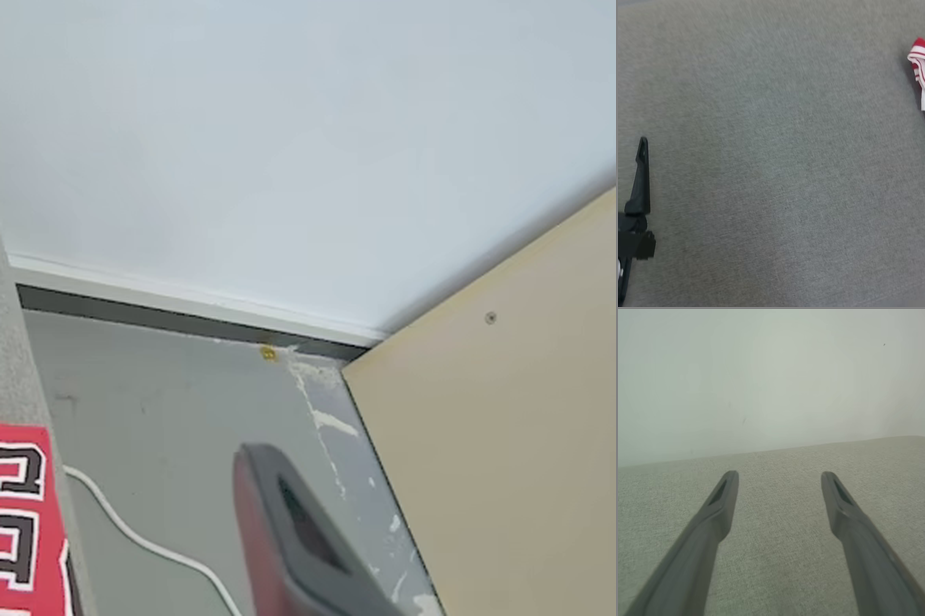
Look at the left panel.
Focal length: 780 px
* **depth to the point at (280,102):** 658 millimetres
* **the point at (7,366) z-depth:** 294 millimetres
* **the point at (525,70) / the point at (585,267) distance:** 216 millimetres
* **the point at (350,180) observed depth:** 761 millimetres
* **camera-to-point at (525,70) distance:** 719 millimetres
